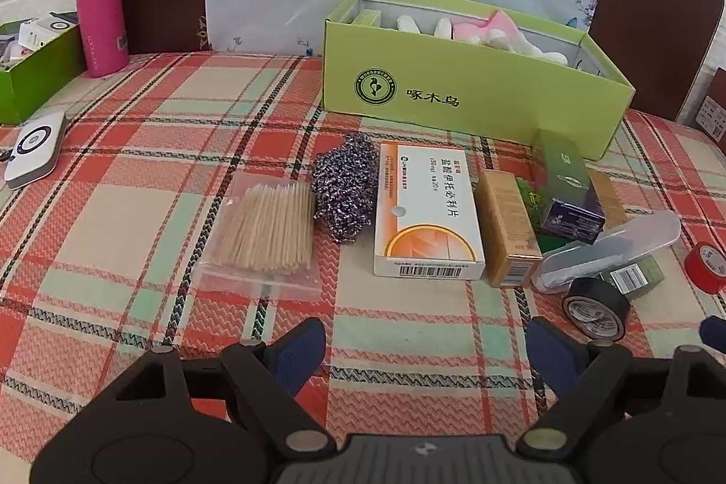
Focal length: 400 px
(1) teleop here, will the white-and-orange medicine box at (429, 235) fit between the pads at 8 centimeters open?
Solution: Yes
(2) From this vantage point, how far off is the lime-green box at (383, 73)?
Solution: About 32.3 centimeters
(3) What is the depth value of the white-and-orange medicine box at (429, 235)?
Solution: About 24.4 centimeters
